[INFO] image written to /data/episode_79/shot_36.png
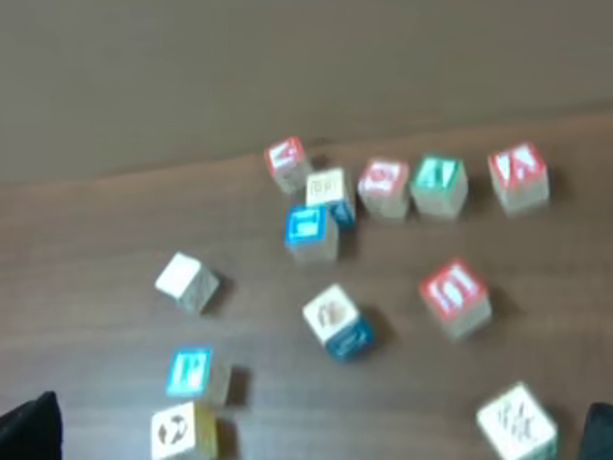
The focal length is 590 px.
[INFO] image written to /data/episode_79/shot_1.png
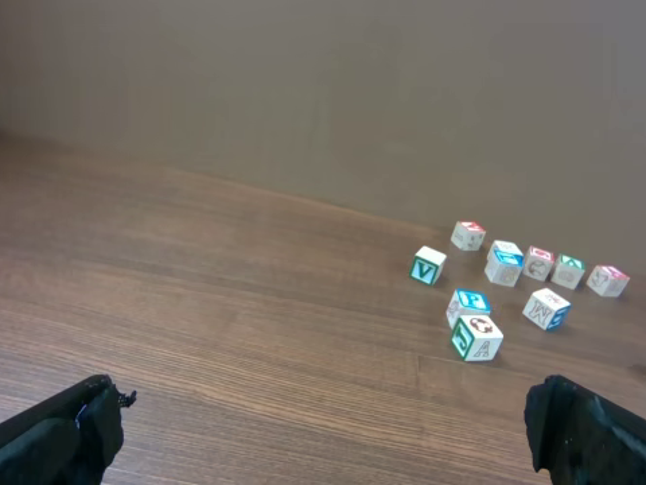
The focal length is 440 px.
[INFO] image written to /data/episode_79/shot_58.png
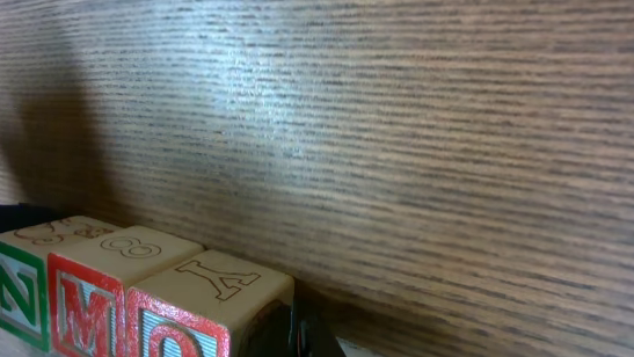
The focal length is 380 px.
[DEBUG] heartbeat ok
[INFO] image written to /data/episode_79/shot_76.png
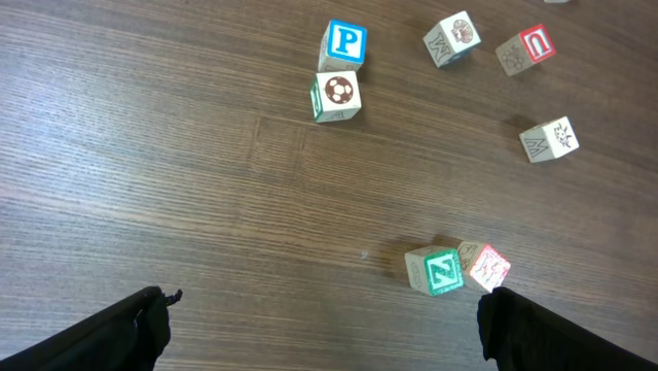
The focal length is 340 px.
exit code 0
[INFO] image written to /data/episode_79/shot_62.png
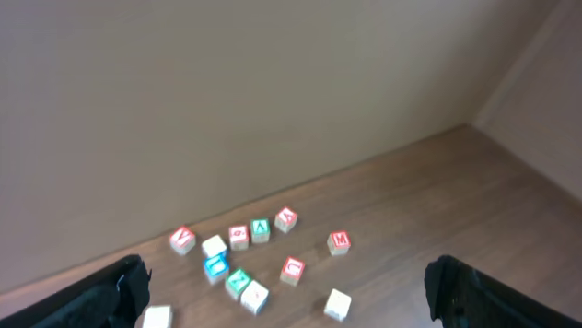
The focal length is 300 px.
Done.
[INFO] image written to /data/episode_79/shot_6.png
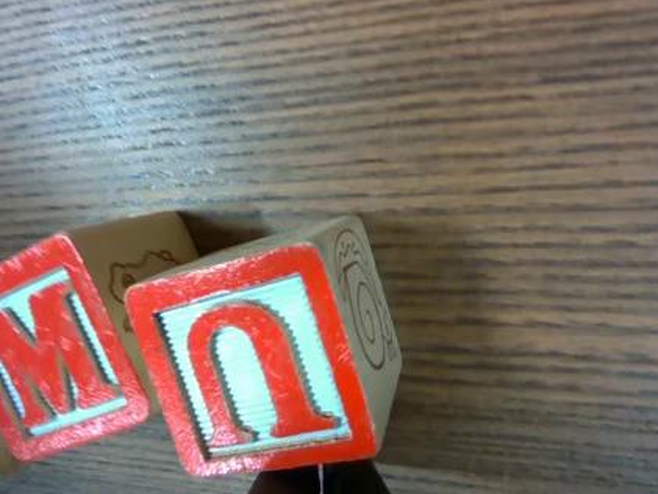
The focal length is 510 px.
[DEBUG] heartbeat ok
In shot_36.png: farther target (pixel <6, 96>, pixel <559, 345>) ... pixel <6, 96>
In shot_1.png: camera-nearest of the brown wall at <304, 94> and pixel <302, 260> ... pixel <302, 260>
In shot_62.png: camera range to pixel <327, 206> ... 24.3 inches
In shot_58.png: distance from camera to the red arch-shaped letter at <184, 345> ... 3.2 inches
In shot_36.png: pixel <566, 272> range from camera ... 14.4 inches
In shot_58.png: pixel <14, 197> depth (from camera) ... 5.9 inches
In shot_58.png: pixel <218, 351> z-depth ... 3.0 inches
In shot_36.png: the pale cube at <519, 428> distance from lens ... 11.7 inches
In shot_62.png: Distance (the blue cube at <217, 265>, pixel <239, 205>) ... 5.7 inches
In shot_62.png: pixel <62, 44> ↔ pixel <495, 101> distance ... 38.5 inches
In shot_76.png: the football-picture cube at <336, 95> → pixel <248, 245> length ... 5.1 inches
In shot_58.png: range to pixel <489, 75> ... 3.2 inches
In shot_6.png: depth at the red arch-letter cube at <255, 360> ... 2.6 inches
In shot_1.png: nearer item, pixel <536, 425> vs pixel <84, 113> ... pixel <536, 425>
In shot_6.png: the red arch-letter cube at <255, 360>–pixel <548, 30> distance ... 2.7 inches
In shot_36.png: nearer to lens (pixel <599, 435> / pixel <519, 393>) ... pixel <599, 435>
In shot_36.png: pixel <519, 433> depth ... 11.6 inches
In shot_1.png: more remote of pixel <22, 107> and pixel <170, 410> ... pixel <22, 107>
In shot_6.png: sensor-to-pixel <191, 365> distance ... 2.7 inches
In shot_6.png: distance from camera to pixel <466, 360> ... 3.6 inches
